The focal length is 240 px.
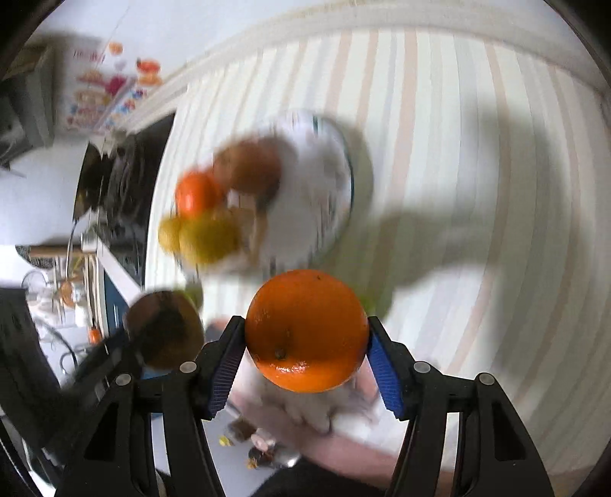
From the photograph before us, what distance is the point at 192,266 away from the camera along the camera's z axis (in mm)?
223

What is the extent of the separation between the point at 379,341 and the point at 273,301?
0.048 metres

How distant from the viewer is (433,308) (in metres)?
0.166

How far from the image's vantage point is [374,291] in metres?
0.192

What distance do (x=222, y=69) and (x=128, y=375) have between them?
1.485 ft

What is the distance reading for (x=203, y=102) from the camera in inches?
12.58

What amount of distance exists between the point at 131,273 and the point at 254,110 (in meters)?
0.470

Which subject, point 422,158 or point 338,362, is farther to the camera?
point 422,158

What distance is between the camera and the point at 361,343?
0.098 m

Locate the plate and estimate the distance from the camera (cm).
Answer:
[325, 184], 20.4 cm

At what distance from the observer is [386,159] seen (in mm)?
182

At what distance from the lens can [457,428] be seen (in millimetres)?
144

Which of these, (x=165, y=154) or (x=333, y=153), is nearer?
(x=333, y=153)

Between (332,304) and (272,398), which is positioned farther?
(272,398)

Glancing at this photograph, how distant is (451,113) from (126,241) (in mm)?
687

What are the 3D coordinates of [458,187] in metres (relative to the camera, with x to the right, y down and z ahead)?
(0.123, -0.058, 0.153)

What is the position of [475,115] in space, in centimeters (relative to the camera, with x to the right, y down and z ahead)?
(15.0, -12.6, 13.6)

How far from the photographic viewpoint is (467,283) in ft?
0.498
